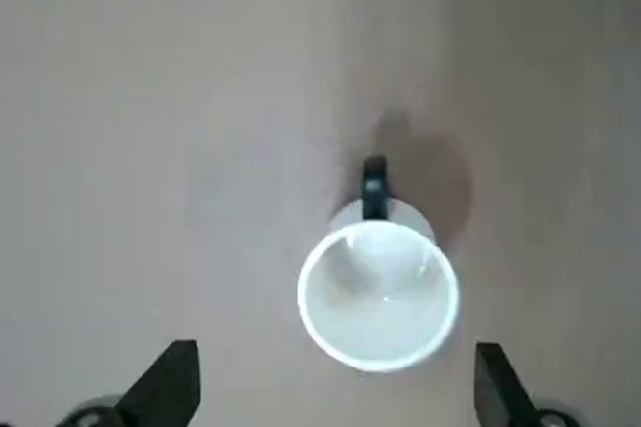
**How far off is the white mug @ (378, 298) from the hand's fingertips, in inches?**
It's 9 in.

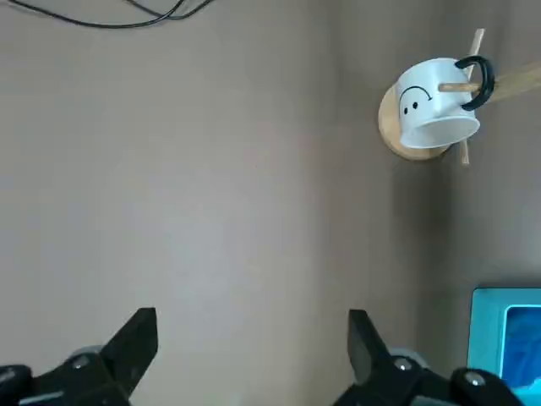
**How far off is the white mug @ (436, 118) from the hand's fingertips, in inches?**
It's 14 in.

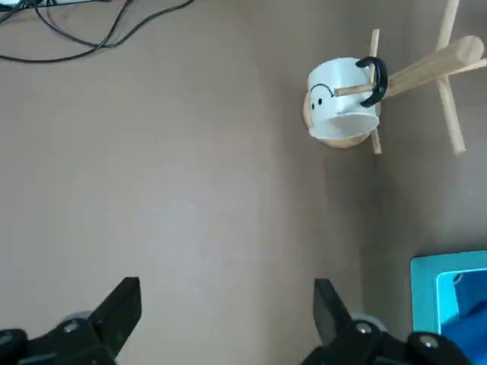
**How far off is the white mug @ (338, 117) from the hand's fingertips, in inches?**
It's 12 in.

